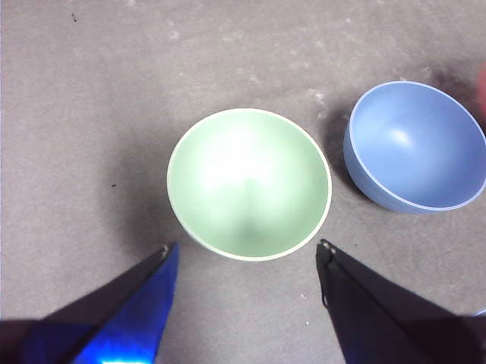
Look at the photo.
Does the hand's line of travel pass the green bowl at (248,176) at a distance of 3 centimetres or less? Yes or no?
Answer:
no
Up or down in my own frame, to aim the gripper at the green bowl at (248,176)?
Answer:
It's down.
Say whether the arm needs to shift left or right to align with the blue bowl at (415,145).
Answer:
From what I can see, right.
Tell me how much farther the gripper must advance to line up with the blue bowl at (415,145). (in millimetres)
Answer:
I'd say 303 millimetres.
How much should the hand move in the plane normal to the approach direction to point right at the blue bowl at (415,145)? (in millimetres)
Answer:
Move the gripper 201 millimetres right and 34 millimetres down.
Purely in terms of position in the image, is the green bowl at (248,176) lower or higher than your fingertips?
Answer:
The green bowl at (248,176) is higher in the image.
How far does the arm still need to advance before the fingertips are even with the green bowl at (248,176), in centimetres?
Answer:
Close to 26.3 centimetres.
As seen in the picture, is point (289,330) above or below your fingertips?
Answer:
In the picture, point (289,330) is below the fingertips.
